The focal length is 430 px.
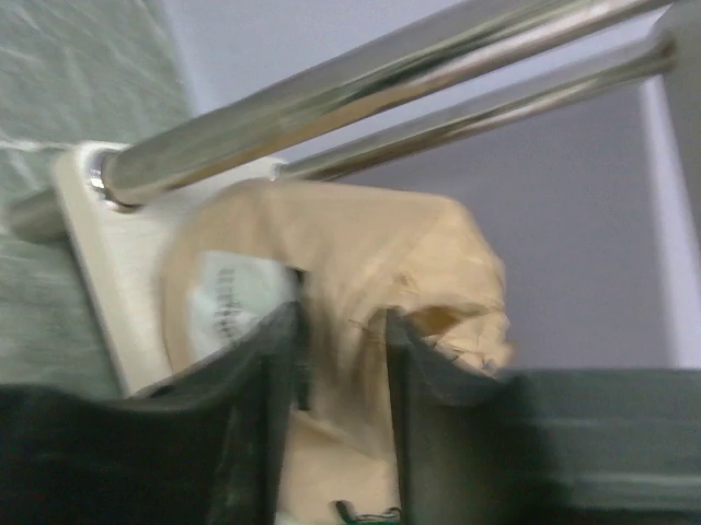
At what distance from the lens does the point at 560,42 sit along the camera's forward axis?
135mm

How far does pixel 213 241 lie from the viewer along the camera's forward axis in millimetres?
179

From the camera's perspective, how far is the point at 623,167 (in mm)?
306

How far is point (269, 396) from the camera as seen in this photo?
0.091 m

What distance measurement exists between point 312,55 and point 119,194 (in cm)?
22.0

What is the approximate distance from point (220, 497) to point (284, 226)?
0.108 meters

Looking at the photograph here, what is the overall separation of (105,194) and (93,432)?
0.184 metres

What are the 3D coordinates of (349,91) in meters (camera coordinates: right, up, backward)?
(-0.003, 0.059, -0.150)

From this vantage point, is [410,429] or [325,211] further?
[325,211]

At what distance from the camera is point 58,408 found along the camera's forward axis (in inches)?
1.28

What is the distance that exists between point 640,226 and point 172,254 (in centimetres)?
31.5

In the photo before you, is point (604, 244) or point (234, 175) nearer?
point (234, 175)

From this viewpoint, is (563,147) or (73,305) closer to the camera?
(73,305)

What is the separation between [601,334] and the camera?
337 mm

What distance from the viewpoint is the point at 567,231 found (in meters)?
0.327

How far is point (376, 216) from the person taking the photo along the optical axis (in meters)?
0.155

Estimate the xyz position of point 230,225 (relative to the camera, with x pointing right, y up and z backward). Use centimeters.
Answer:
(-5.2, 1.4, -17.6)
